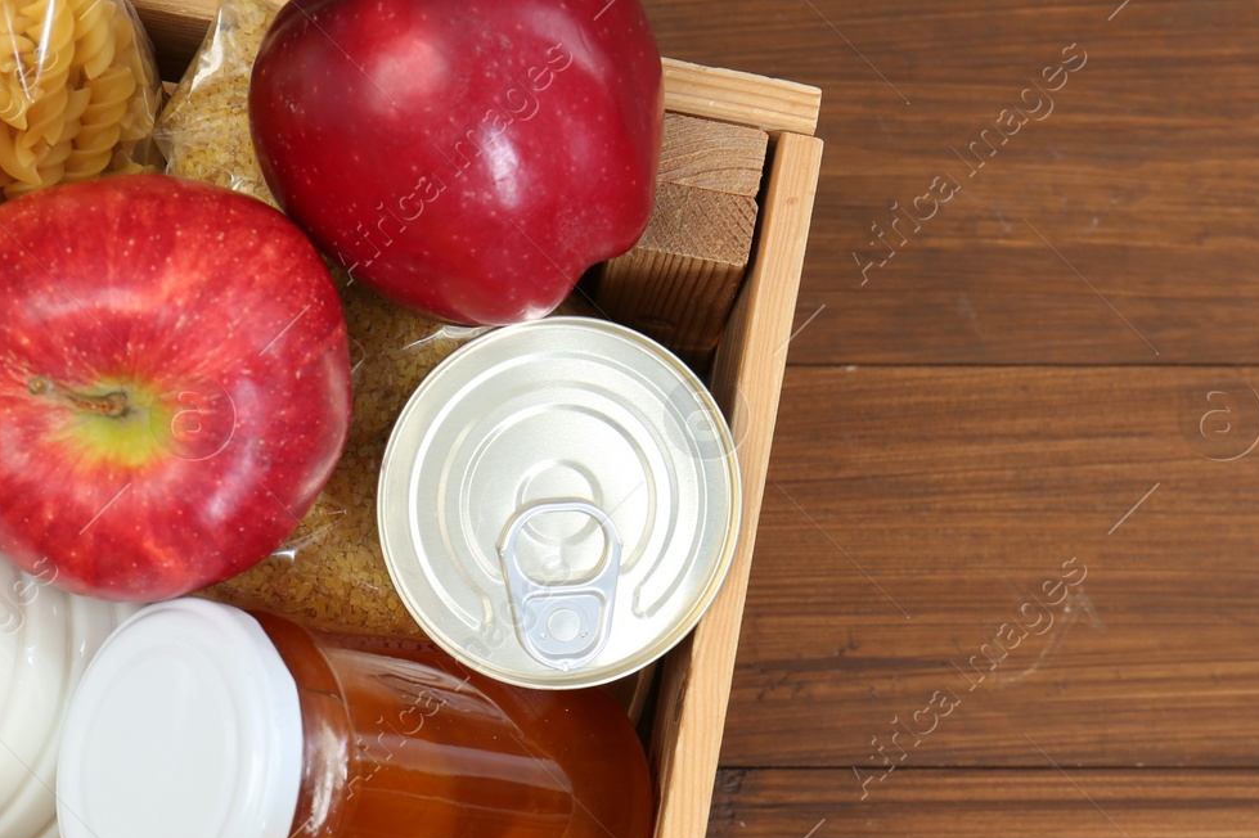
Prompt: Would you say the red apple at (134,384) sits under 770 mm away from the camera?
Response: Yes

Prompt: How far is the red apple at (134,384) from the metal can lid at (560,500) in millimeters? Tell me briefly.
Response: Straight line: 87 mm.

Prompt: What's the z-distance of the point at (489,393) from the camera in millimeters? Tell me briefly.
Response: It's roughly 367 mm from the lens.

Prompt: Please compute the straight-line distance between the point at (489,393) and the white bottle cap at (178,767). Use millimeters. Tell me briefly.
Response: 99 mm

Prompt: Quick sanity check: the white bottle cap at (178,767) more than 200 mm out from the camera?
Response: Yes

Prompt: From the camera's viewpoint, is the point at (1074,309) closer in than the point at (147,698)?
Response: No

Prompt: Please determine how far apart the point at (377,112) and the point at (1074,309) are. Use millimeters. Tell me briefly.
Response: They're about 232 mm apart.

